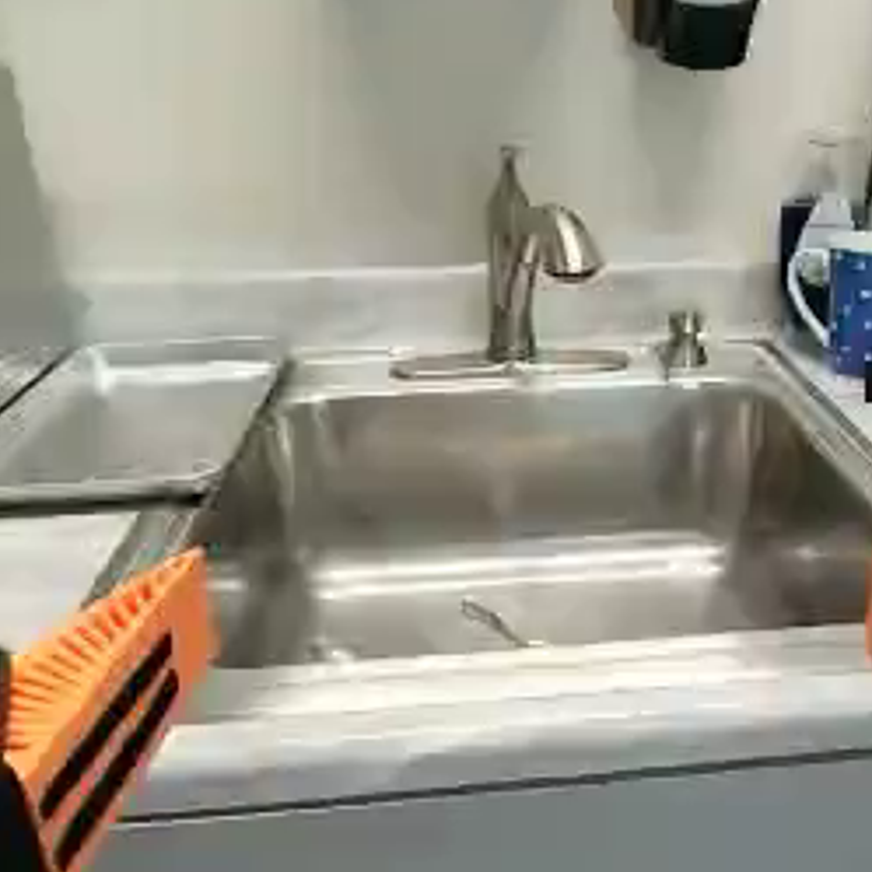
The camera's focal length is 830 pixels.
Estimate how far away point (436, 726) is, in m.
0.465
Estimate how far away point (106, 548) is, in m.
0.617
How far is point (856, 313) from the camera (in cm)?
85.7
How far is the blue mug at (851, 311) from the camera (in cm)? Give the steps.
True span: about 14.8 cm
Endpoints: (840, 374), (866, 233)
Span in pixels = sqrt((866 - 840)^2 + (374 - 233)^2) = 143 px
Distance from the camera = focal length * true span / span in pixels = 830 * 14.8 / 143 = 85.9 cm
